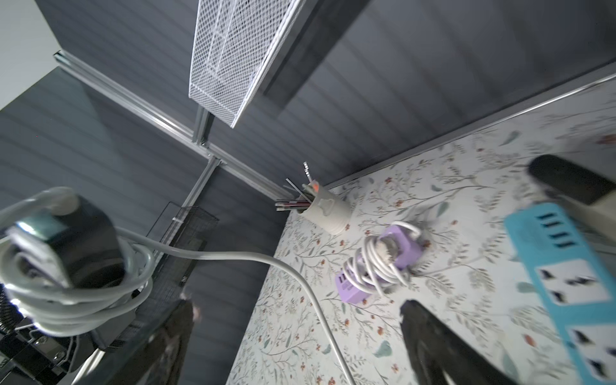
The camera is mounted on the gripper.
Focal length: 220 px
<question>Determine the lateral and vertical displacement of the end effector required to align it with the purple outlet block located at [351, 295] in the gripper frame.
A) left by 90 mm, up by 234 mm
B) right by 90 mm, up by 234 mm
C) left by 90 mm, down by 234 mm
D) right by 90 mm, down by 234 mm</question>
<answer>D</answer>
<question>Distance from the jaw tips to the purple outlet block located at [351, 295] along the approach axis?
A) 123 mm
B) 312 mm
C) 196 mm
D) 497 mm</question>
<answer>C</answer>
